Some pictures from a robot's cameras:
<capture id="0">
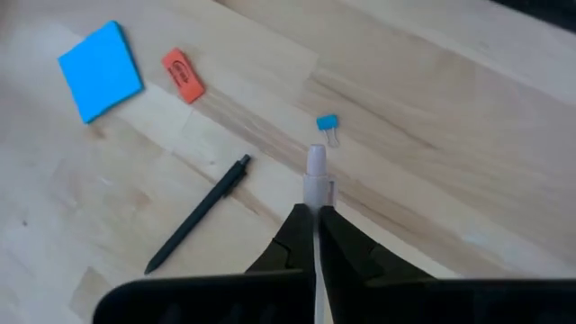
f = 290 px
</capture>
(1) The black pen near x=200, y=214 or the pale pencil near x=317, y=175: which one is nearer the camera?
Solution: the pale pencil
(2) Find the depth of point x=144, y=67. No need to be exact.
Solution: about 27 cm
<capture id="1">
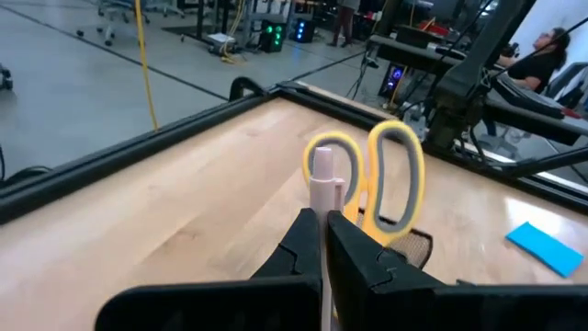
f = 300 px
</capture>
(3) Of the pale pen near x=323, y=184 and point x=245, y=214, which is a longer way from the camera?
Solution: point x=245, y=214
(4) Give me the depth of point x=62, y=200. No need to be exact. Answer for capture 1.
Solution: about 28 cm
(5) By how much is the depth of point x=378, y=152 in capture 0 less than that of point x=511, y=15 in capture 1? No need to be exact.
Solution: 28 cm
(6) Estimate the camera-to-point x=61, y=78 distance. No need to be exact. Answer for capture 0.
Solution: about 30 cm
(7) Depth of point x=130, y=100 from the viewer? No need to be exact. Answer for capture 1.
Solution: about 236 cm
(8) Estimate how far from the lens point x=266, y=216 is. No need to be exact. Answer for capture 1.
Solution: about 33 cm
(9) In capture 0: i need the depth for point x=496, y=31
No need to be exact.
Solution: about 20 cm
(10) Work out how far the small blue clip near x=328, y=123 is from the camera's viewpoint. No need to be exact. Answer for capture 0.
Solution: about 23 cm
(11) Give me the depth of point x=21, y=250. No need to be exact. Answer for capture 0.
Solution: about 30 cm
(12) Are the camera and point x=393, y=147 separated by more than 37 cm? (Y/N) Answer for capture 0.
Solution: N
